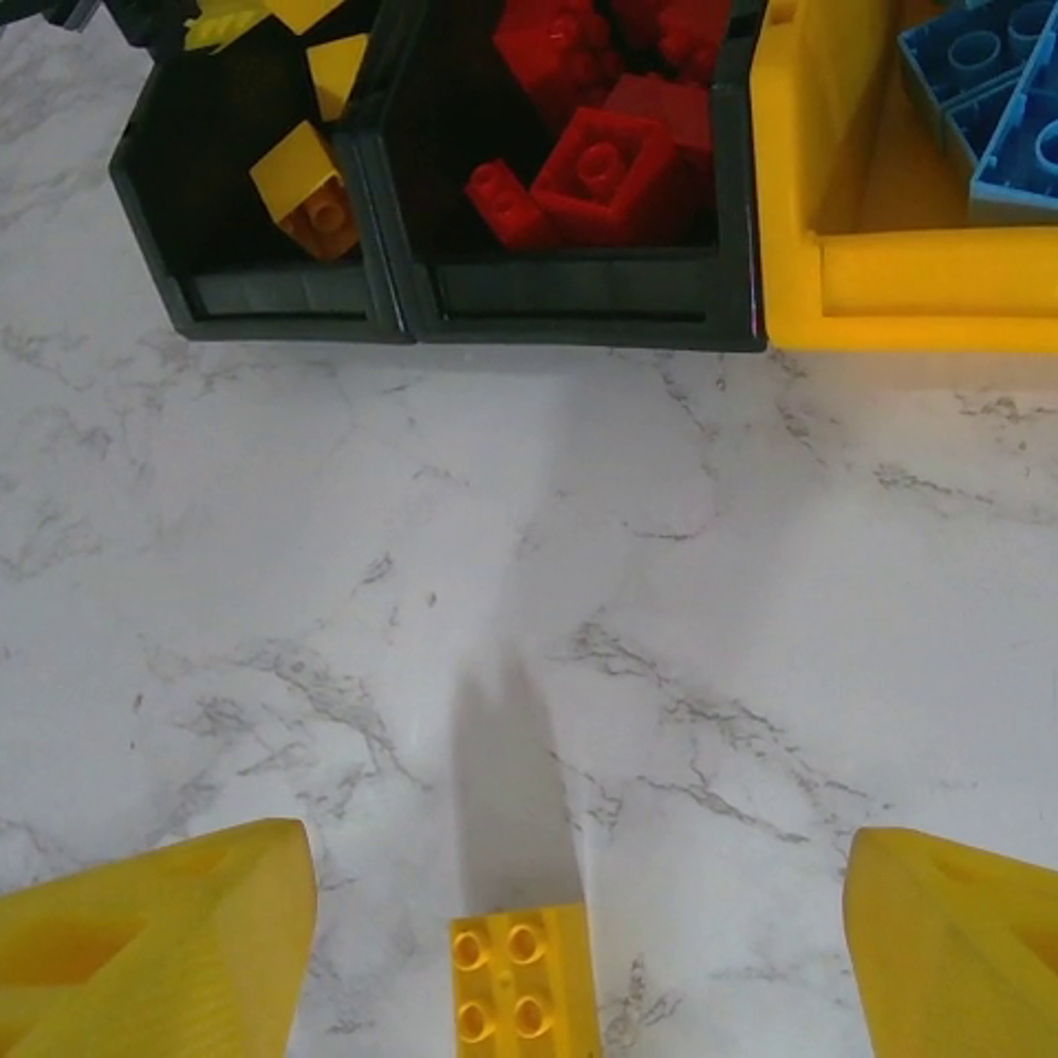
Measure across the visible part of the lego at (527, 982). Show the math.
Actual size ~ 3.5 cm
Endpoints: (456, 986), (592, 979)
Apparent size = sqrt((592 - 456)**2 + (986 - 979)**2) = 136 px
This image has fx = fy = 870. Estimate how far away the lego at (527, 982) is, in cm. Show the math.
Depth = focal length * actual size / apparent size = 870 * 3.5 / 136 = 22.4 cm
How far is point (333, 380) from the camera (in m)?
0.341
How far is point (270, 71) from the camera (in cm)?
35.5
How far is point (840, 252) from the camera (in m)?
0.207
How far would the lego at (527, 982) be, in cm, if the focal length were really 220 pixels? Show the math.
Depth = focal length * actual size / apparent size = 220 * 3.5 / 136 = 5.7 cm
